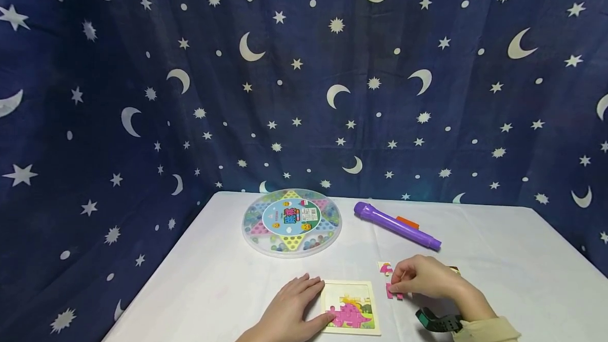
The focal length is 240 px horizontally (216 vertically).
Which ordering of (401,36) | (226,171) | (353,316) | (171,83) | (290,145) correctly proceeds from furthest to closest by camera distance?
(226,171), (290,145), (171,83), (401,36), (353,316)

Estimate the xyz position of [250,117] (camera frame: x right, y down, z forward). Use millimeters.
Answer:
(-155, -172, 691)

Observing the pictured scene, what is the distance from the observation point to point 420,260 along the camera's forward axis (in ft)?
1.517

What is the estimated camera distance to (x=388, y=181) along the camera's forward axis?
2.459 ft

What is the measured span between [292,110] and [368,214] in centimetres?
39.2

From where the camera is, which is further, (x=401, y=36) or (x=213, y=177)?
(x=213, y=177)

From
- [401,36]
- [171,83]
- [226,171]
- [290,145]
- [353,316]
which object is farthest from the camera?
[226,171]

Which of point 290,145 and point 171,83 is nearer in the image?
point 171,83

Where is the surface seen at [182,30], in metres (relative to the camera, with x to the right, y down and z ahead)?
(-0.295, -0.378, 0.579)

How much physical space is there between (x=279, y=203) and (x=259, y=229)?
12.0cm

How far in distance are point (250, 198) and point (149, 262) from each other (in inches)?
13.07

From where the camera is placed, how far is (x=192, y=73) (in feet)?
2.077

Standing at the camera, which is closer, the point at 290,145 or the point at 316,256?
the point at 316,256

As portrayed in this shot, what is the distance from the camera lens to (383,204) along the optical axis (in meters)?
0.736

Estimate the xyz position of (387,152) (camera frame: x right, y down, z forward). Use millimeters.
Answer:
(246, -59, 707)

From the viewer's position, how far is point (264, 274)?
1.780 ft

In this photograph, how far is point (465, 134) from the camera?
658 millimetres

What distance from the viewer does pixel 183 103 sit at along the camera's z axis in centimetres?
66.7

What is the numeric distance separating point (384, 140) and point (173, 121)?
58.4cm

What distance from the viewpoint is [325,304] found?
48.2cm

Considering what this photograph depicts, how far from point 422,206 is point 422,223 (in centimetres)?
9.0

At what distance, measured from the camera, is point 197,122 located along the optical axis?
70.9cm

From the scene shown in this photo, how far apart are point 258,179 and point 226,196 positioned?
125mm
